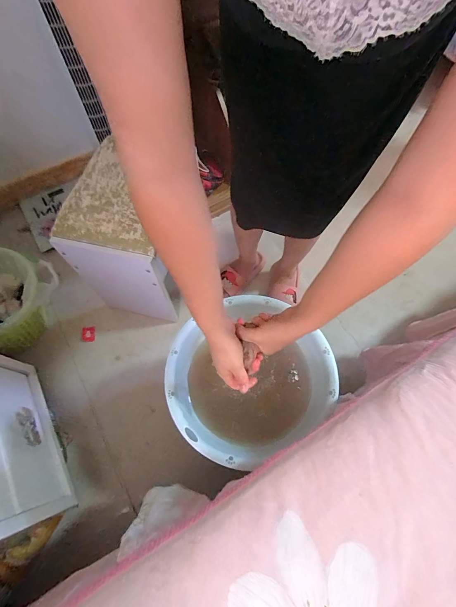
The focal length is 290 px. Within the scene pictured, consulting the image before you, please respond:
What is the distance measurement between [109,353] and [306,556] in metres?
0.762

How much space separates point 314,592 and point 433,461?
8.18 inches

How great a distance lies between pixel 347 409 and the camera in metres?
0.439

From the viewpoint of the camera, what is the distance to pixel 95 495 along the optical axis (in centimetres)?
76.5

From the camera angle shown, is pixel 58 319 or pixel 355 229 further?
pixel 58 319

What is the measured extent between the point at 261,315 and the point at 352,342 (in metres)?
0.584

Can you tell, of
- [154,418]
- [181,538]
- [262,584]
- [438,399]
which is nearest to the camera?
[262,584]

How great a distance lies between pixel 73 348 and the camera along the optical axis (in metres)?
0.932

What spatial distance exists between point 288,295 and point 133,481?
69.2 centimetres

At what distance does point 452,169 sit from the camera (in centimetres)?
24.3

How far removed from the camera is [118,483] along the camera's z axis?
79.0 cm

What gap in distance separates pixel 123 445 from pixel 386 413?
71.8cm

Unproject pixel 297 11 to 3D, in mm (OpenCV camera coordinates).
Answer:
(52, -220, 221)

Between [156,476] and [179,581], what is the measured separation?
20.96 inches

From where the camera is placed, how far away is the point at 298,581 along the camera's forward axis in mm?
325

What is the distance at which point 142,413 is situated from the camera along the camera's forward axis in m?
0.884

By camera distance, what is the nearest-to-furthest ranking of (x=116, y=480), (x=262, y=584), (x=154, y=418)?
(x=262, y=584)
(x=116, y=480)
(x=154, y=418)

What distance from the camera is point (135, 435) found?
2.805 feet

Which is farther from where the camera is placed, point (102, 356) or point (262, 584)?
point (102, 356)

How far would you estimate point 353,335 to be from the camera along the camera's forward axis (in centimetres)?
95.9

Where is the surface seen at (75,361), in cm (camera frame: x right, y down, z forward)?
(-47.8, 18.3, 92.1)

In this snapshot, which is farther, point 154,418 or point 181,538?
point 154,418

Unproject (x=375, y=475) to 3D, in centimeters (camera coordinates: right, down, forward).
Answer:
(18.3, 21.4, 36.5)
